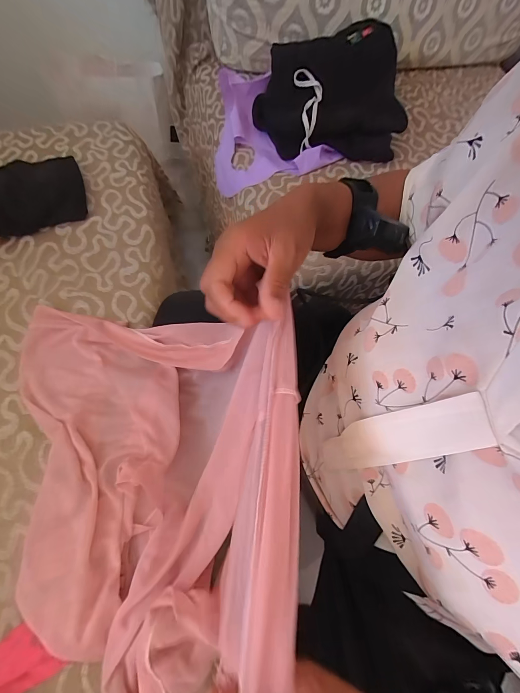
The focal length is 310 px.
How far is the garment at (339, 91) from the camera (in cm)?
58.9
